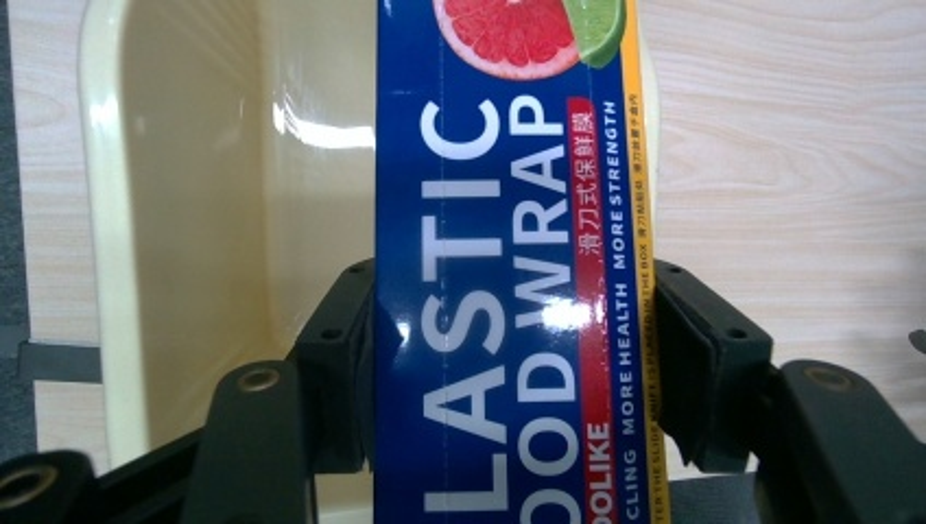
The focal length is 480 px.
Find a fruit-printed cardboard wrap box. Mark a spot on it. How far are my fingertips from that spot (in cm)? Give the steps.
Where the fingertips would meet: pixel (503, 293), depth ≈ 11.4 cm
Fruit-printed cardboard wrap box: pixel (518, 437), depth ≈ 8.1 cm
Ahead = object depth − fingertip depth = 8.1 − 11.4 = -3.3 cm
Right of the fingertips ≈ 0.0 cm
Down from the fingertips ≈ 2.2 cm
Total distance = √(ahead² + right² + down²) = √((-3.3)² + 0.0² + 2.2²) = 4.0 cm
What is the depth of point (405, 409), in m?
0.081
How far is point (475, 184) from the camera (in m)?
0.086
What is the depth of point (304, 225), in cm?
28.4
